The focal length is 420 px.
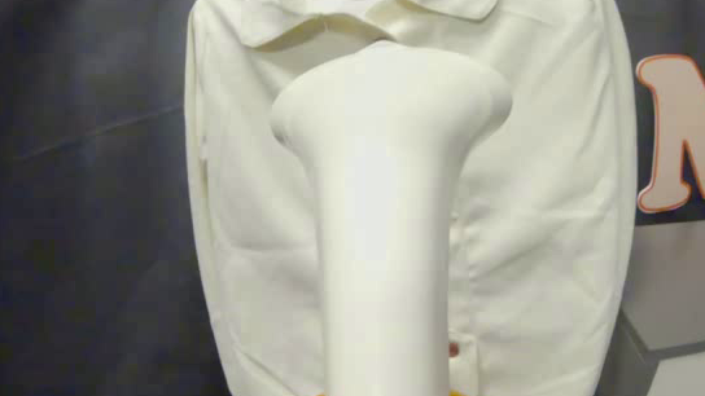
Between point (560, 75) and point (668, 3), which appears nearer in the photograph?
point (560, 75)

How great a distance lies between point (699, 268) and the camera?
1.164 feet

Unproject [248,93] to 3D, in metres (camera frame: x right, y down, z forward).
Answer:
(-0.094, -0.107, 0.360)

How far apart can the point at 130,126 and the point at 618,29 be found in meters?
0.58

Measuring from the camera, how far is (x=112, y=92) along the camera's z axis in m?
0.50

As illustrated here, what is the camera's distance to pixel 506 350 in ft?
1.03

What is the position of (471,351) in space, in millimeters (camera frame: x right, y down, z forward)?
(96, 145, 319)

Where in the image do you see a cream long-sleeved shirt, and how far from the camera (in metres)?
[541,168], 0.296 metres

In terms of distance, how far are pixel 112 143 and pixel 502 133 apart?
475mm

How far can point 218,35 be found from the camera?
0.36 m

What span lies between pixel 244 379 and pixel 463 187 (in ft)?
1.10

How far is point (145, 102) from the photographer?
53.7cm

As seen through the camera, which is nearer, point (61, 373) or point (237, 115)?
point (237, 115)

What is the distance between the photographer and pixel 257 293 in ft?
1.26

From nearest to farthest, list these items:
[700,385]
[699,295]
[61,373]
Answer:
[700,385]
[699,295]
[61,373]

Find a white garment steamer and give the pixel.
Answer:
(386,262)

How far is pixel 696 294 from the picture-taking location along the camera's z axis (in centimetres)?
30.6

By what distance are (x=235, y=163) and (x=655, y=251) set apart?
19.34 inches

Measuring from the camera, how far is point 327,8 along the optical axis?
0.32m
